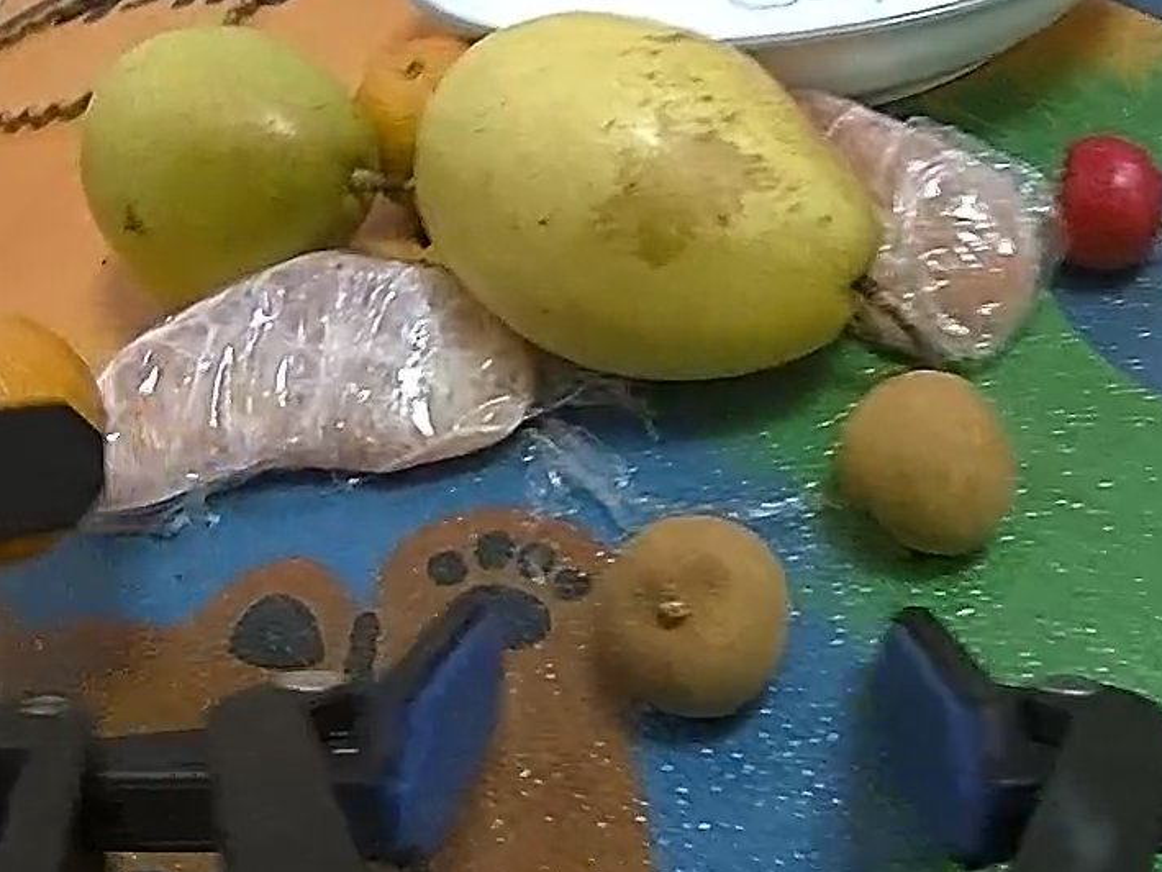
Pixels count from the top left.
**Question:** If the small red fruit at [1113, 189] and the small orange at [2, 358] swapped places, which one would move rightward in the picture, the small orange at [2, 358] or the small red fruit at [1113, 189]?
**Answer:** The small orange

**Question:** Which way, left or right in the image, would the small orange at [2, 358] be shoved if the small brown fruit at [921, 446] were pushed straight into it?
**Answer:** Left

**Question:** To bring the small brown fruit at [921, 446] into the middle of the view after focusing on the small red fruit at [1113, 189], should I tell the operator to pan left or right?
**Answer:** Left

